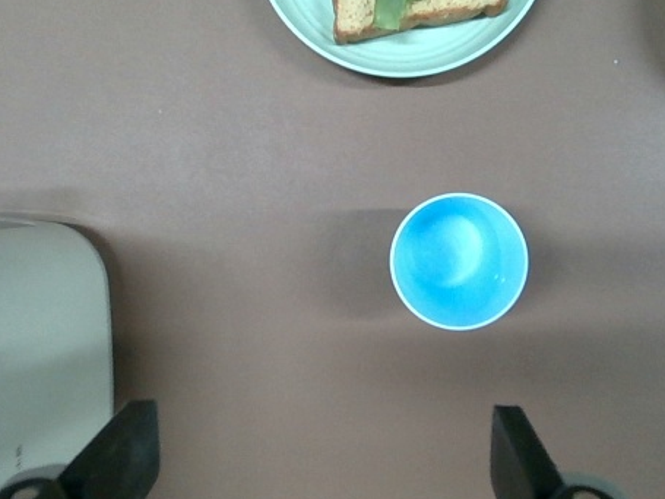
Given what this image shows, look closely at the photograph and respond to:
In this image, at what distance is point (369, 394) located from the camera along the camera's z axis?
411 millimetres

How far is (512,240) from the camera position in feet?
1.07

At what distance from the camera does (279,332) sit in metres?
0.41

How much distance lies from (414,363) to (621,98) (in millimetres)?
235

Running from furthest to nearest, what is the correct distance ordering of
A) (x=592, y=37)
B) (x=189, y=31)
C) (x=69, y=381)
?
(x=189, y=31)
(x=592, y=37)
(x=69, y=381)

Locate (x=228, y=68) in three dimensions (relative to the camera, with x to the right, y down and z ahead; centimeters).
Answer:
(-7.4, -12.9, 40.1)

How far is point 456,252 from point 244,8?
22.9 centimetres

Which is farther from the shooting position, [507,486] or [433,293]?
[433,293]

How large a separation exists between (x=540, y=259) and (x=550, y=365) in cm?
7.5

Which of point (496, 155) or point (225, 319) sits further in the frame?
point (225, 319)

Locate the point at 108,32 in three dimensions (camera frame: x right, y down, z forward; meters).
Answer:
(-0.161, -0.156, 0.407)

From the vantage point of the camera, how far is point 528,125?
15.15 inches

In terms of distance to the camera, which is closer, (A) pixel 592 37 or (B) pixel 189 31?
(A) pixel 592 37

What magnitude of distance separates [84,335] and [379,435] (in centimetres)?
21.1

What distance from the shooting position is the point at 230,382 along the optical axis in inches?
16.51

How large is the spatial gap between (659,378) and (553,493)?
33.8cm

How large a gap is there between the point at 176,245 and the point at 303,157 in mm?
112

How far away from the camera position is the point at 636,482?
1.307 ft

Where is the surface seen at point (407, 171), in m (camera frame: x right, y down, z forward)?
(0.053, -0.055, 0.396)

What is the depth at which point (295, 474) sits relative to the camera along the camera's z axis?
421mm

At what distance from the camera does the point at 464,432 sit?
407 mm

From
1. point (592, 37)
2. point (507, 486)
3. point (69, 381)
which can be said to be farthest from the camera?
point (592, 37)

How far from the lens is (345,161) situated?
0.40 meters
